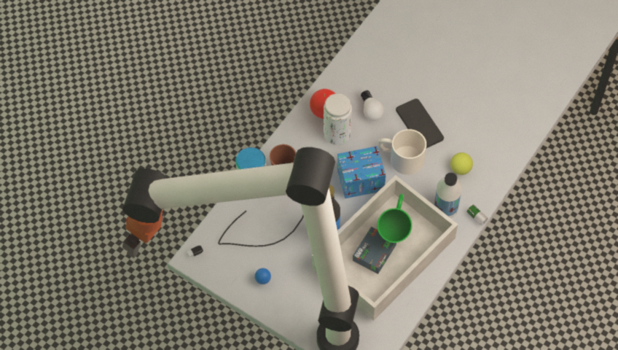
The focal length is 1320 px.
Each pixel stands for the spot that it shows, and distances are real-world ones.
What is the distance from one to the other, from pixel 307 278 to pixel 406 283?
0.238 meters

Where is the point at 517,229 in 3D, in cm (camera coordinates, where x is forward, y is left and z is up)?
(421.5, -66.7, -17.3)

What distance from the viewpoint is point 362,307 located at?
3121 mm

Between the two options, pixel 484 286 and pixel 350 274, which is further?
pixel 484 286

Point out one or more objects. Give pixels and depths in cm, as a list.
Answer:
- jar (337, 119): 326.2 cm
- mug (395, 223): 319.0 cm

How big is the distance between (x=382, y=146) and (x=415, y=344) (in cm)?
91.9

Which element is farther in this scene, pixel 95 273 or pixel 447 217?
pixel 95 273

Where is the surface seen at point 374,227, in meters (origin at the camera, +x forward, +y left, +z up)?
(3.249, -0.162, -0.130)

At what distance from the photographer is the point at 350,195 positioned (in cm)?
328.3

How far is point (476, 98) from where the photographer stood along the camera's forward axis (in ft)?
11.284

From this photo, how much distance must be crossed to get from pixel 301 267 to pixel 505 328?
1.077 metres

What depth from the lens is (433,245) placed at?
3143 millimetres

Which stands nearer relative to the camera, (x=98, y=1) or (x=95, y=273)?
(x=95, y=273)

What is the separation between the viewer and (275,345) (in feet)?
13.203

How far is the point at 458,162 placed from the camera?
3283 mm

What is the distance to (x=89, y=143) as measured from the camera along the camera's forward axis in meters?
4.389

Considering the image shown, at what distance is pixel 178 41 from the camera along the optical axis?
15.062 ft

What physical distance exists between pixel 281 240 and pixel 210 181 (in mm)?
723
